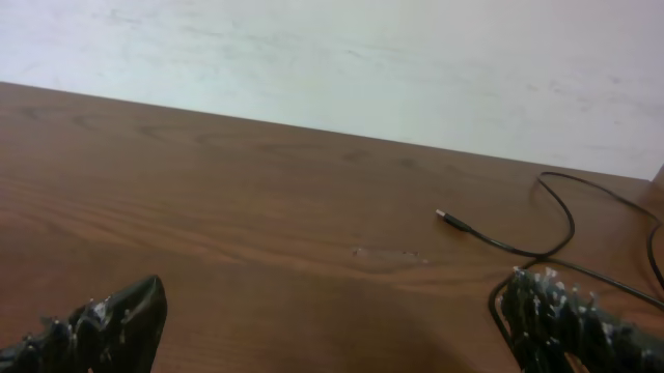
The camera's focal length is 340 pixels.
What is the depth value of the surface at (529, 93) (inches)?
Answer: Around 21.9in.
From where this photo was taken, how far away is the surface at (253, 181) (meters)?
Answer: Around 0.443m.
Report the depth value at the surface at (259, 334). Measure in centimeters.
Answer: Around 26.1cm.
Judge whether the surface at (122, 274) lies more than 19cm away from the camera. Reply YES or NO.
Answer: YES.
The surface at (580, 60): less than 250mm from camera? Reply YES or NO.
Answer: NO.
